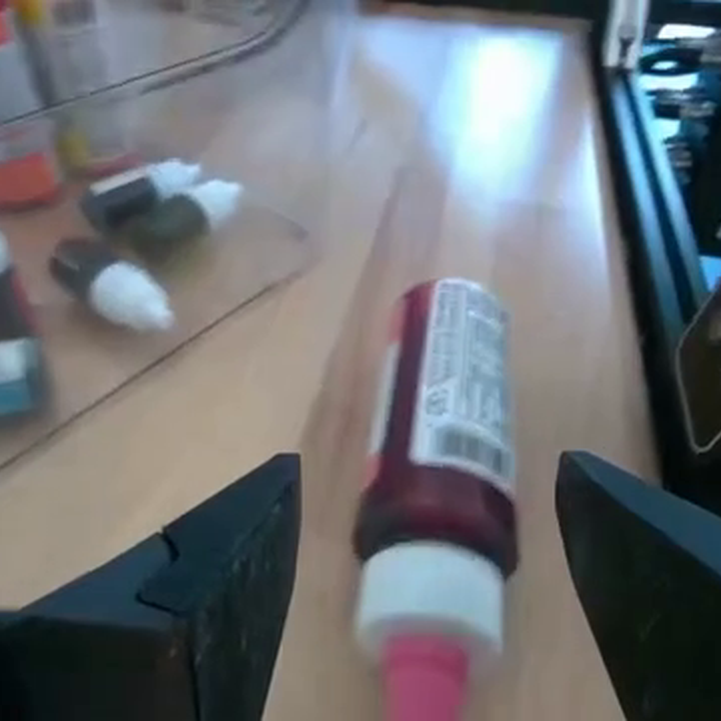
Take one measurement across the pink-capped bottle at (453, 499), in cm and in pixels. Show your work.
Actual size ≈ 3.1 cm
Edge pixels: (361, 499), (511, 499)
Size in pixels = 511 − 361 = 150 px
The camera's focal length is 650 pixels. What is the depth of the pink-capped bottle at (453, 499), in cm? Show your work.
Depth = focal length × actual size ÷ size in pixels = 650 × 3.1 ÷ 150 = 13.4 cm
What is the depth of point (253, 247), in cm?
25.4
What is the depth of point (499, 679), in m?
0.139
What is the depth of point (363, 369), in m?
0.207
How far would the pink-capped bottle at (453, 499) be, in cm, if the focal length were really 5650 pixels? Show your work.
Depth = focal length × actual size ÷ size in pixels = 5650 × 3.1 ÷ 150 = 116.8 cm
